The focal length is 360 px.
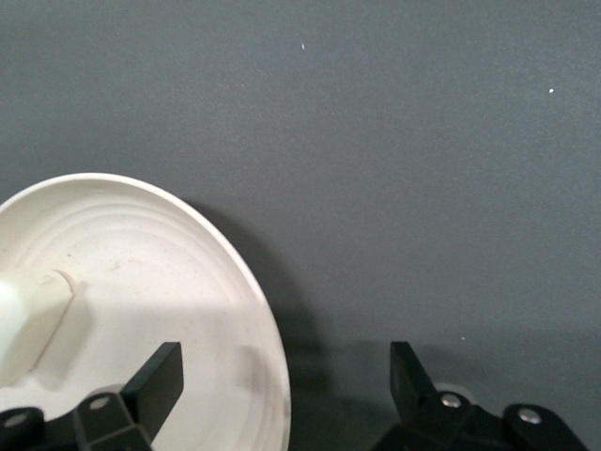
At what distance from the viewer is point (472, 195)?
15.7cm

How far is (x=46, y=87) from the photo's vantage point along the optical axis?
0.205 metres

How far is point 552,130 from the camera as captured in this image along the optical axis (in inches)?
5.88

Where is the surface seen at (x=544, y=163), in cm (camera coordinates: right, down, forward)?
(10.1, -2.6, 15.0)

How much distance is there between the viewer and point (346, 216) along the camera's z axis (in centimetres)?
16.9

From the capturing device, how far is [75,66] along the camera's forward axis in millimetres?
201

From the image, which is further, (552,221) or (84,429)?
(552,221)

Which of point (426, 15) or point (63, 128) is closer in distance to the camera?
point (426, 15)

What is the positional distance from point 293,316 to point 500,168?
114mm

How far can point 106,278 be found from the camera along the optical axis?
19.3 centimetres

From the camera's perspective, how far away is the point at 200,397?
0.599 feet

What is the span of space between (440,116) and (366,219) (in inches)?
2.18

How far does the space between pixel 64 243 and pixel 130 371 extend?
0.253ft

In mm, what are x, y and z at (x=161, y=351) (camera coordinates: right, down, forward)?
(-55, 49, 141)

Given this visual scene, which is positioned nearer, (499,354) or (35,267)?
(499,354)

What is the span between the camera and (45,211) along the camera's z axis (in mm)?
186

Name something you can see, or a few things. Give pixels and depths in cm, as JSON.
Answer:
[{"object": "bun", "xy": [34, 316], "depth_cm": 17.5}, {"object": "plate", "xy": [187, 283], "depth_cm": 18.3}]

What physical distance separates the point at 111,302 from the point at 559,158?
0.734 ft
